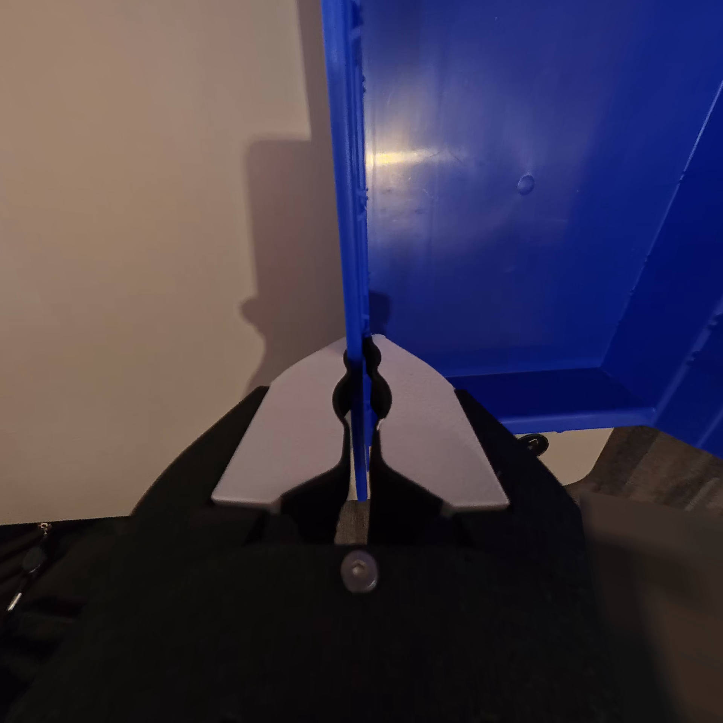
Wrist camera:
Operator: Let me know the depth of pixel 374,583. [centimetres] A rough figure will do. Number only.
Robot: 5
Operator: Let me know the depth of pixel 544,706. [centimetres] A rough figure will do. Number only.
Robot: 4
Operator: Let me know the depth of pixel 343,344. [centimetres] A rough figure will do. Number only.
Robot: 12
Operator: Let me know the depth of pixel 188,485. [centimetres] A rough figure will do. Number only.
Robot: 7
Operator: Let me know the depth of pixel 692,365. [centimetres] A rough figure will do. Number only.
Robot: 18
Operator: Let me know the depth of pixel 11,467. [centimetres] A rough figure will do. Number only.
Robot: 27
